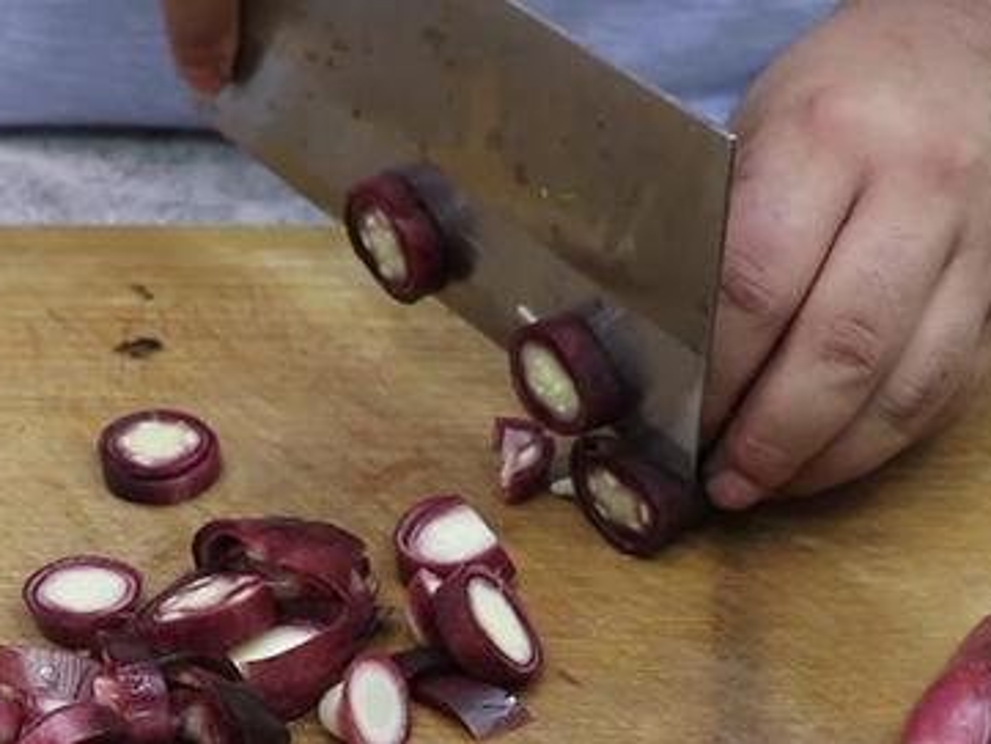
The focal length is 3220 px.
### Work out how far the round vegetable slice at pixel (210, 613) is from the camera's viewpoint. In inches, please.
Approximately 29 inches

